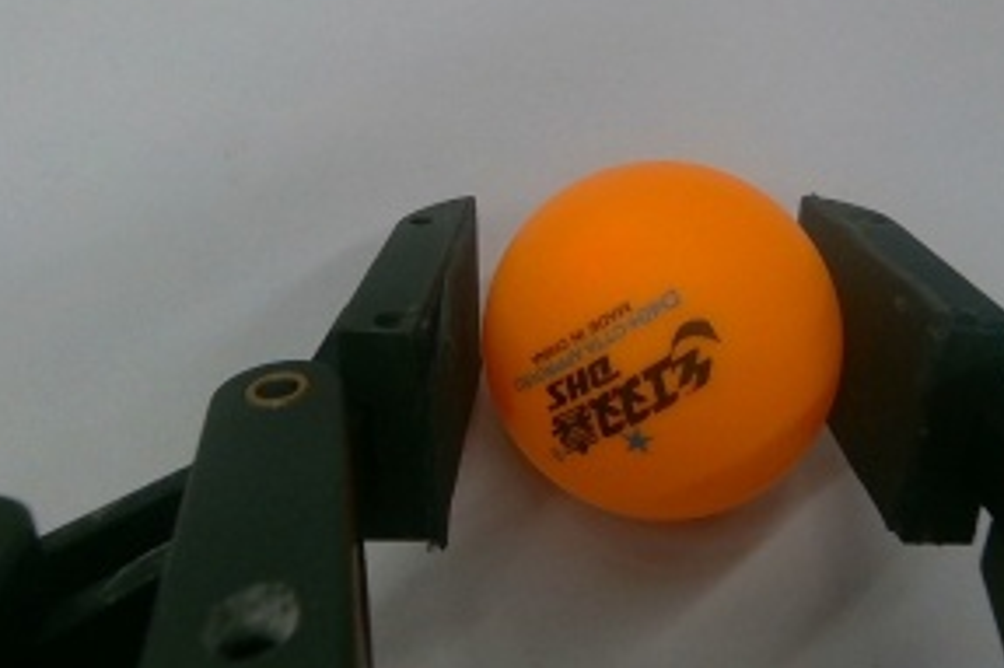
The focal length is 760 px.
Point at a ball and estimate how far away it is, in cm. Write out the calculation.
Location: (659, 320)
Edges: (662, 162), (662, 519)
Size in the image = 519 − 162 = 357 px
True size ≈ 3.6 cm
Distance from the camera = focal length × true size / size in the image = 760 × 3.6 / 357 = 7.7 cm
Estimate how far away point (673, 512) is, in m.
0.077
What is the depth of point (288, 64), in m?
0.135
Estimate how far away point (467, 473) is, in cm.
10.1
